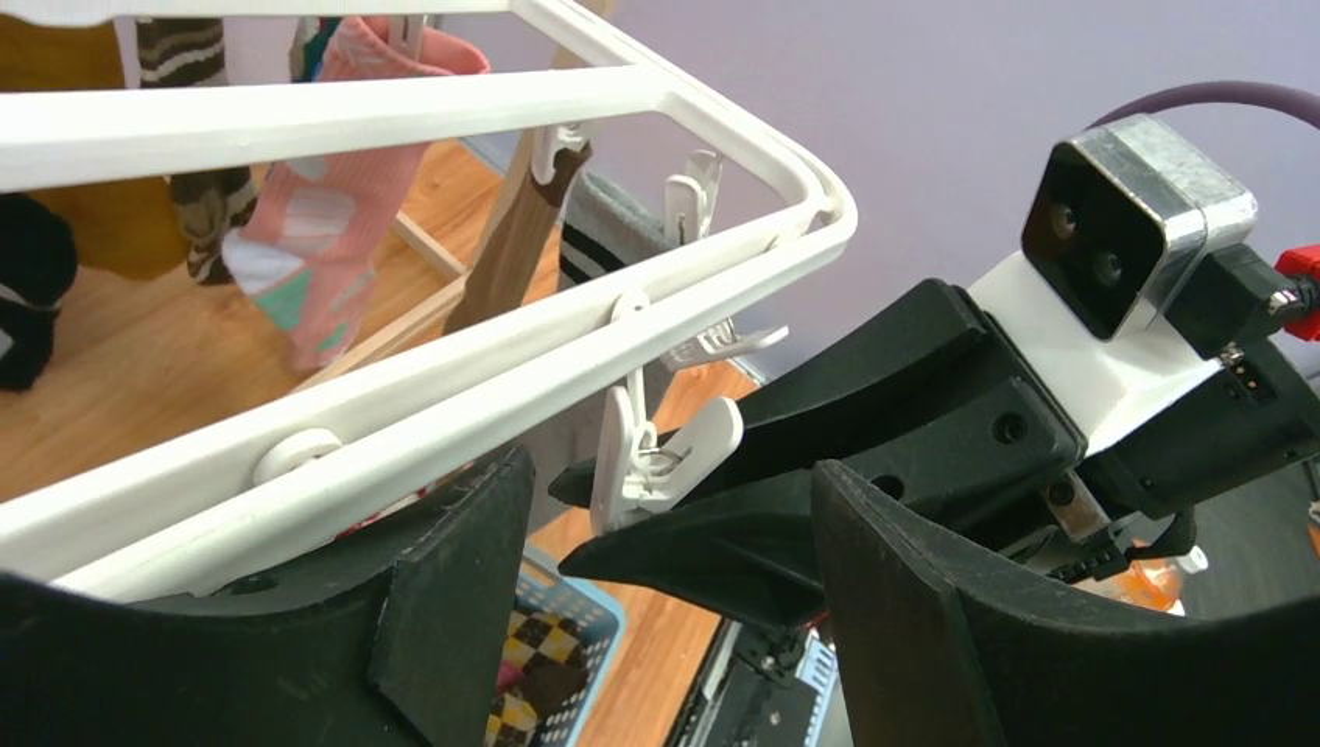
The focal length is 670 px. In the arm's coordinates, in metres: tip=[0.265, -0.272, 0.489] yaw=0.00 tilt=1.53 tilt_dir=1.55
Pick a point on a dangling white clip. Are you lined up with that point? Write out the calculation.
Dangling white clip: pixel (648, 473)
Where the gripper would land if lowered vertically: (625, 509)
Offset right in the image ≈ 0.005 m
Offset up in the image ≈ 0.010 m
Image right, in the arm's axes = (cos(yaw), sin(yaw)) = (cos(0.00), sin(0.00)) = (1.000, 0.000)
Image up, in the arm's axes = (-sin(yaw), cos(yaw)) = (0.000, 1.000)
Move = offset right × image right + offset up × image up = 0.005 × (1.000, 0.000) + 0.010 × (0.000, 1.000) = (0.005, 0.010) m
Goal = tip + move = (0.265, -0.272) + (0.005, 0.010) = (0.270, -0.262) m
Distance to move = √(0.005² + 0.010²) = 0.011 m
Lined up (within 0.02 m)? 0.011 < 0.02, so yes
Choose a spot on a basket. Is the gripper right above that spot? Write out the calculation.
Basket: pixel (570, 598)
Where the gripper would land if lowered vertically: (625, 509)
Offset right in the image ≈ 0.107 m (measured parallel to the ground, though from here the point appears left of the landing spot)
Offset up in the image ≈ 0.119 m (measured parallel to the ground, though from here the point appears below the landing spot)
Image right, in the arm's axes = (cos(yaw), sin(yaw)) = (cos(0.00), sin(0.00)) = (1.000, 0.000)
Image up, in the arm's axes = (-sin(yaw), cos(yaw)) = (0.000, 1.000)
Move = offset right × image right + offset up × image up = 0.107 × (1.000, 0.000) + 0.119 × (0.000, 1.000) = (0.107, 0.119) m
Goal = tip + move = (0.265, -0.272) + (0.107, 0.119) = (0.372, -0.153) m
Distance to move = √(0.107² + 0.119²) = 0.160 m
Lined up (within 0.02 m)? 0.160 ≥ 0.02, so no
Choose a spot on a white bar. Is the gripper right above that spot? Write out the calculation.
White bar: pixel (148, 148)
Where the gripper would land if lowered vertically: (625, 509)
Offset right in the image ≈ -0.111 m
Offset up in the image ≈ 0.029 m
Image right, in the arm's axes = (cos(yaw), sin(yaw)) = (cos(0.00), sin(0.00)) = (1.000, 0.000)
Image up, in the arm's axes = (-sin(yaw), cos(yaw)) = (0.000, 1.000)
Move = offset right × image right + offset up × image up = -0.111 × (1.000, 0.000) + 0.029 × (0.000, 1.000) = (-0.111, 0.029) m
Goal = tip + move = (0.265, -0.272) + (-0.111, 0.029) = (0.154, -0.243) m
Distance to move = √((-0.111)² + 0.029²) = 0.115 m
Lined up (within 0.02 m)? 0.115 ≥ 0.02, so no
